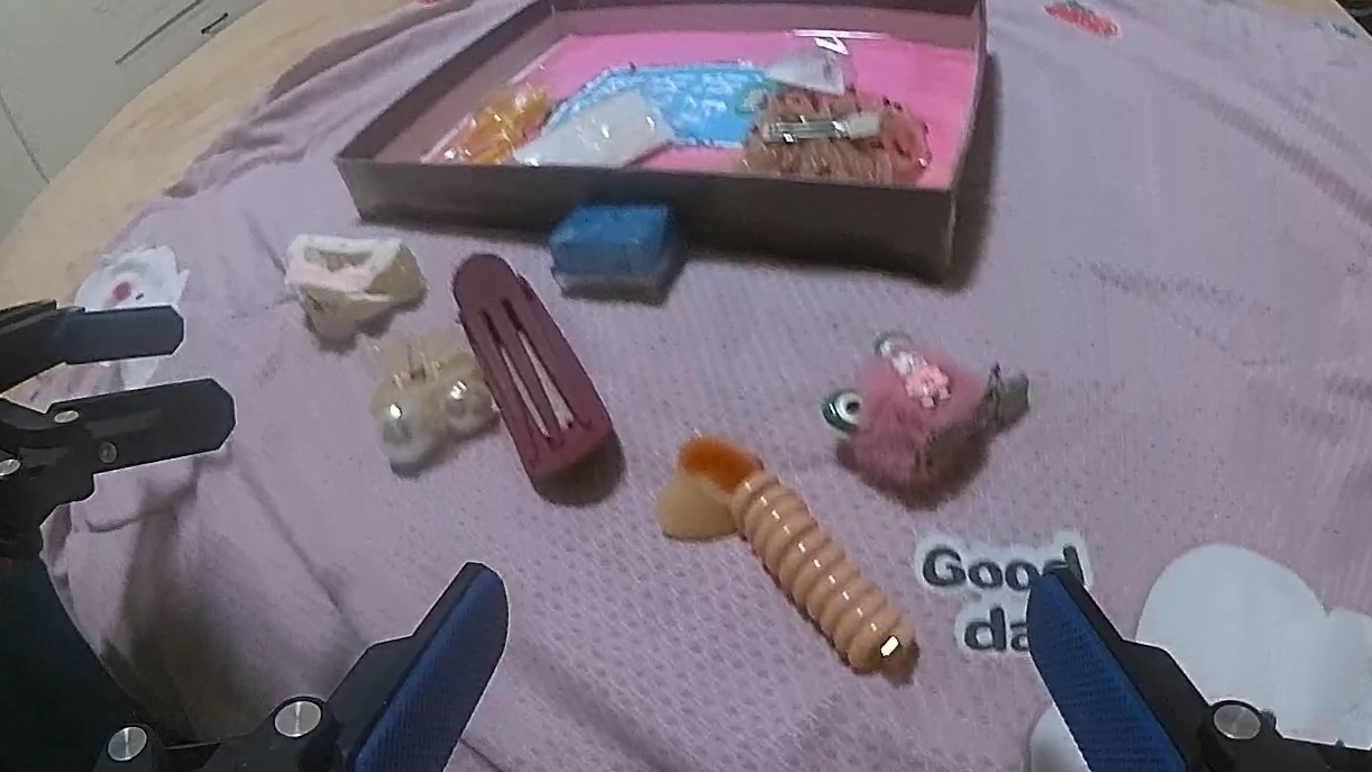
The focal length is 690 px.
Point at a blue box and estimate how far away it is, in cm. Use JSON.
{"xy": [612, 246], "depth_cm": 23.5}
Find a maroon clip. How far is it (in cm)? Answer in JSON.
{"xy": [531, 370], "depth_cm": 22.6}
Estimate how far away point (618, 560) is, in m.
0.184
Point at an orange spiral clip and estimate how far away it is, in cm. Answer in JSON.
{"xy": [806, 561], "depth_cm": 17.0}
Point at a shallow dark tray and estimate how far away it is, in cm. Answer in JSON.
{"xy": [811, 215], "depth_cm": 23.6}
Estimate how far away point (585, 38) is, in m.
0.432
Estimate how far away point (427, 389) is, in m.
0.208
